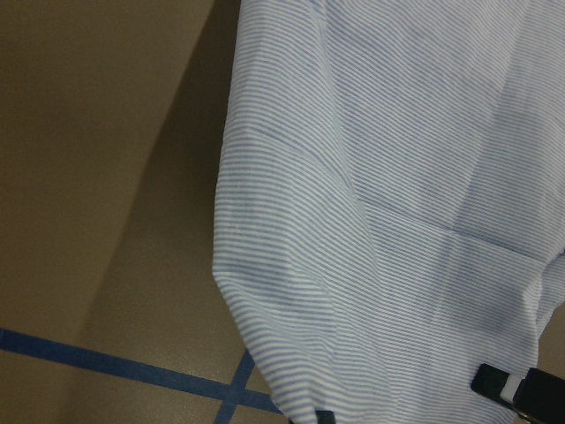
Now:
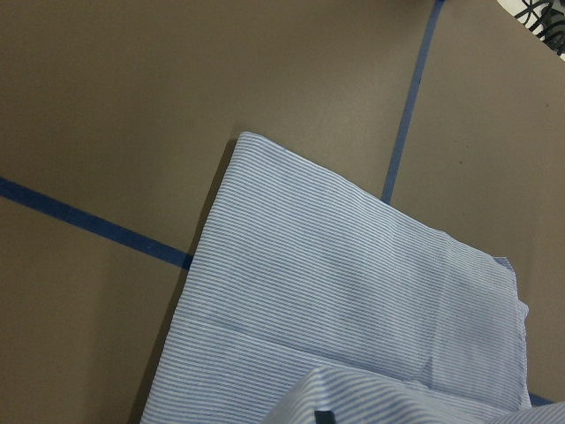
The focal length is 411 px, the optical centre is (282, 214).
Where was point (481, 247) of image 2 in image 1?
out of view
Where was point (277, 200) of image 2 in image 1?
out of view
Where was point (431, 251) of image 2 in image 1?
out of view
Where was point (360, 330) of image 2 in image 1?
out of view
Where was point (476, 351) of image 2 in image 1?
out of view
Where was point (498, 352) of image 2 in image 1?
out of view
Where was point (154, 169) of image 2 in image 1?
out of view
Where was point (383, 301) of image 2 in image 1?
out of view
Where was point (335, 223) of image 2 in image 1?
out of view
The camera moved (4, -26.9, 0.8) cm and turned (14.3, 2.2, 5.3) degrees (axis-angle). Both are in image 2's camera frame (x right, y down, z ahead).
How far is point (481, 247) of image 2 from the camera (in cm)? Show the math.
Same point in image 1: out of view, so can't triangulate
Estimated depth ≈ 39.1 cm
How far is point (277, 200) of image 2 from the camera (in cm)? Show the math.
Same point in image 1: out of view, so can't triangulate
Estimated depth ≈ 29.8 cm
